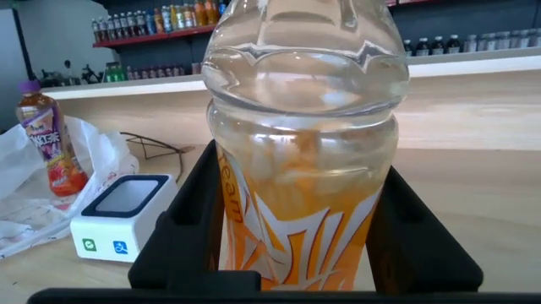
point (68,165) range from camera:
21.1 in
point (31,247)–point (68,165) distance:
7.0 in
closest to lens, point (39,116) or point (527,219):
point (527,219)
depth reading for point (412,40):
66.0 in
